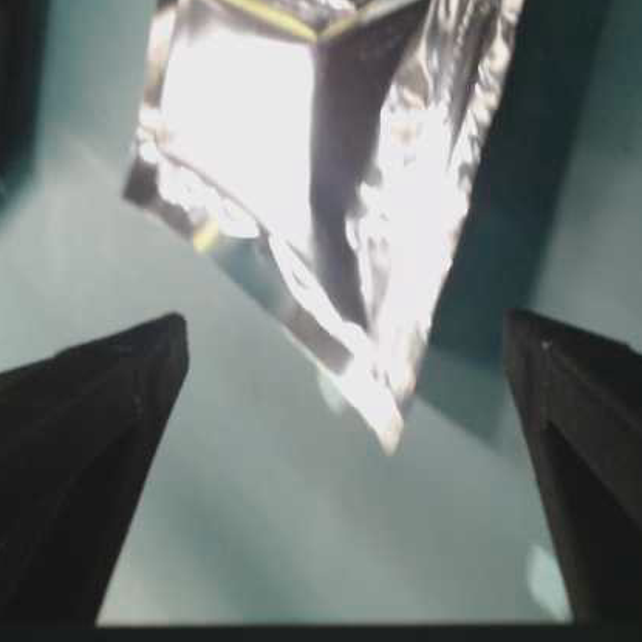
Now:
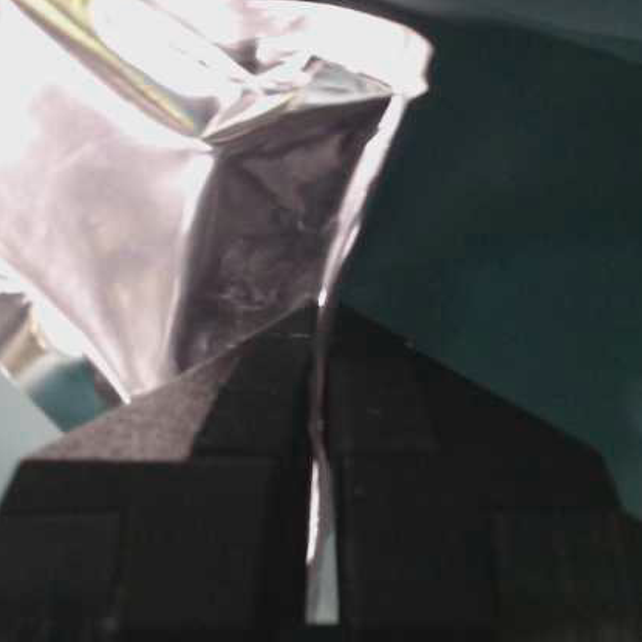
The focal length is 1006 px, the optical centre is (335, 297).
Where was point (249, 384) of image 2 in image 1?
on the gripper
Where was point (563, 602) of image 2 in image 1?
on the gripper
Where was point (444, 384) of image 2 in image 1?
on the gripper
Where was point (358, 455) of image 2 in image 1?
on the gripper
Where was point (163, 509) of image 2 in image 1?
on the gripper
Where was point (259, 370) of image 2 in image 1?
on the gripper
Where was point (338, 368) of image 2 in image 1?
on the gripper
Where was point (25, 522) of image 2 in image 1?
on the gripper
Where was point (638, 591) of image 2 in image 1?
on the gripper
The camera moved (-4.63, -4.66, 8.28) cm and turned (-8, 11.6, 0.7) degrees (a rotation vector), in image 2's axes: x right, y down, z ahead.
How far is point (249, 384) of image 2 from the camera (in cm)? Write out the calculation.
Match in image 1: it moves with the camera, so can't triangulate
Depth by eye ≈ 11.4 cm
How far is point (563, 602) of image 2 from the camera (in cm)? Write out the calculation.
Match in image 1: it moves with the camera, so can't triangulate
Depth by eye ≈ 7.8 cm
